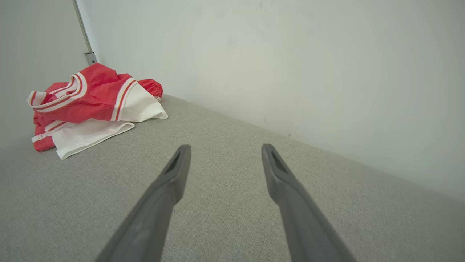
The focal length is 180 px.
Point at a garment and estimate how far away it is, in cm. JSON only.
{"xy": [102, 95], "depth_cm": 33.0}
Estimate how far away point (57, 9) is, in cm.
73.2
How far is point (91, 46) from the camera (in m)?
0.91
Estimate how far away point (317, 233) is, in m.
0.06
